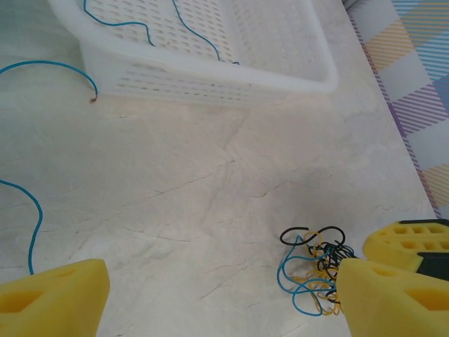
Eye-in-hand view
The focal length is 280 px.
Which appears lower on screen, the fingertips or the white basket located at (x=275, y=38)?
The fingertips.
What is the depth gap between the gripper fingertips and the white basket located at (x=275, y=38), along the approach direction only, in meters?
Approximately 0.30 m.
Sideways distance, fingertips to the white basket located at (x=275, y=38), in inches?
Right: 3 in.
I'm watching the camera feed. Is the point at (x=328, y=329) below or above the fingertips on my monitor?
Below.
